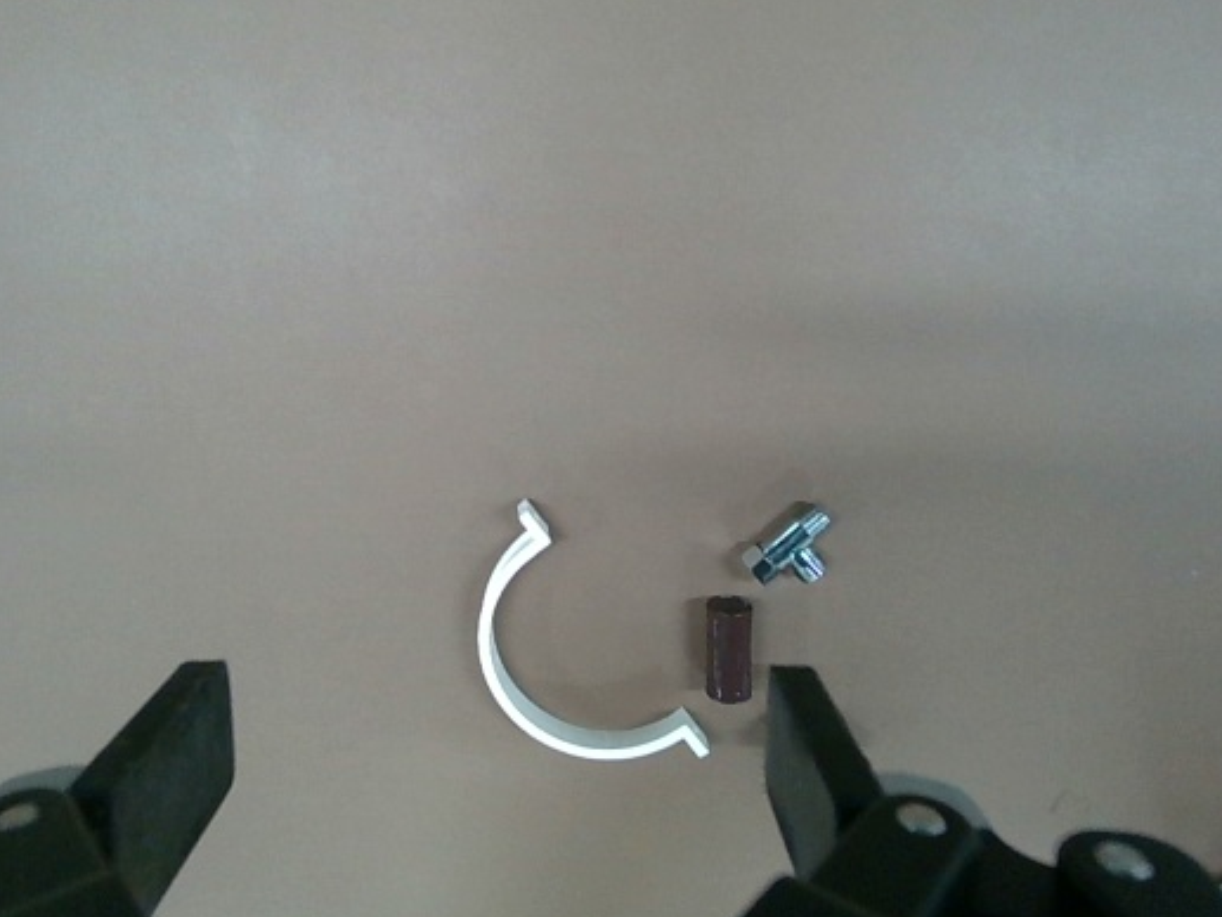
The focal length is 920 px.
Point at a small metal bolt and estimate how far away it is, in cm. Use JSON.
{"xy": [790, 547], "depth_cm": 57.0}
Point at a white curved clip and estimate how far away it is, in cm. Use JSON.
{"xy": [521, 707], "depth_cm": 59.0}
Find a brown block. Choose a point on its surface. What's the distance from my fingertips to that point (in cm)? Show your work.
Where the fingertips would meet: at (498, 718), depth ≈ 16.4 cm
Brown block: at (731, 648), depth ≈ 57.4 cm
Ahead = object depth - fingertip depth = 57.4 - 16.4 = 41.0 cm
Right of the fingertips ≈ 12.1 cm
Down from the fingertips ≈ 11.2 cm
Total distance = √(ahead² + right² + down²) = √(41.0² + 12.1² + 11.2²) = 44.2 cm
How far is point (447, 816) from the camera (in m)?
0.617
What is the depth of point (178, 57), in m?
0.550
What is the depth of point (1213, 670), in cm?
59.4
